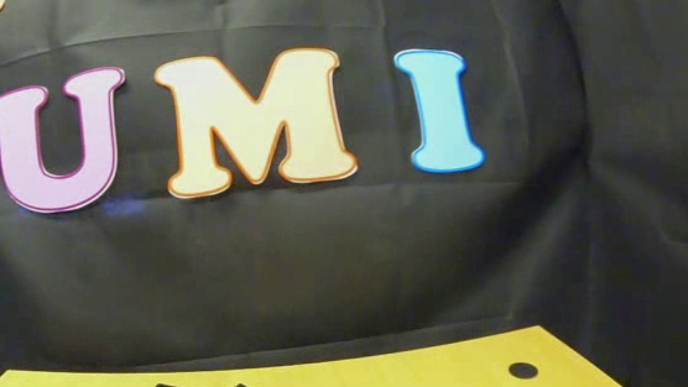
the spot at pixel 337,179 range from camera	76.6 cm
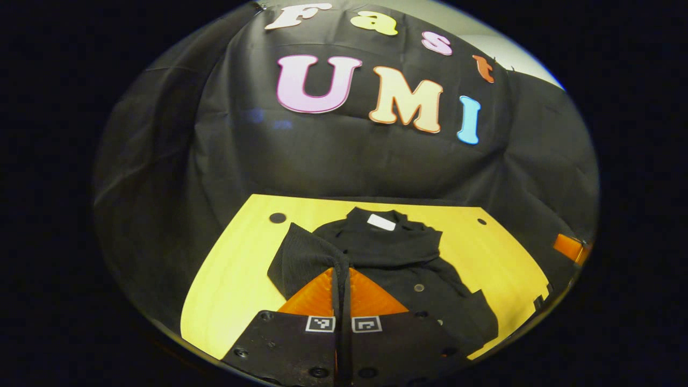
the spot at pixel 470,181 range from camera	77.3 cm
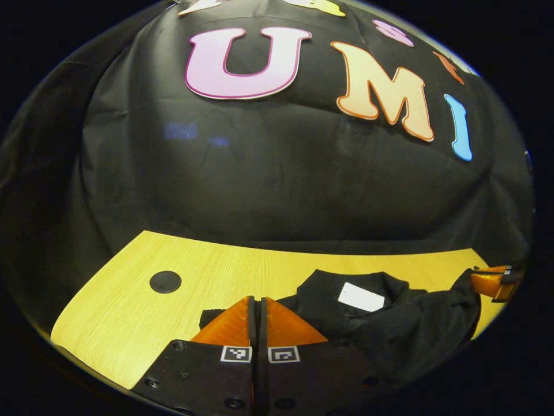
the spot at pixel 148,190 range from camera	38.7 cm
